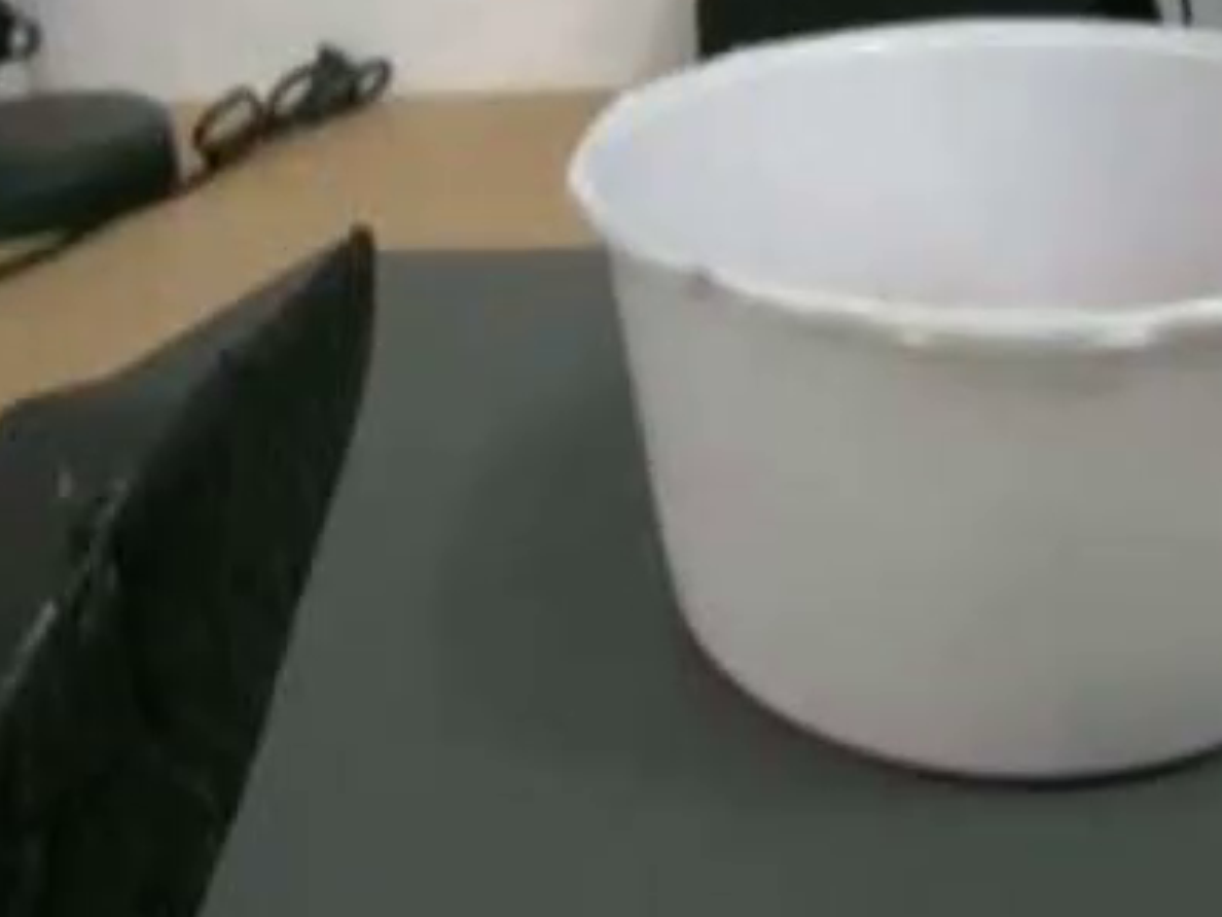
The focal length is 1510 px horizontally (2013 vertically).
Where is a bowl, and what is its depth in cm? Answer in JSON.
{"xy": [1032, 387], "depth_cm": 28.9}
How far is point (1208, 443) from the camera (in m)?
0.30
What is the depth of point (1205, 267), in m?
0.46
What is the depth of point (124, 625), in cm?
9.0
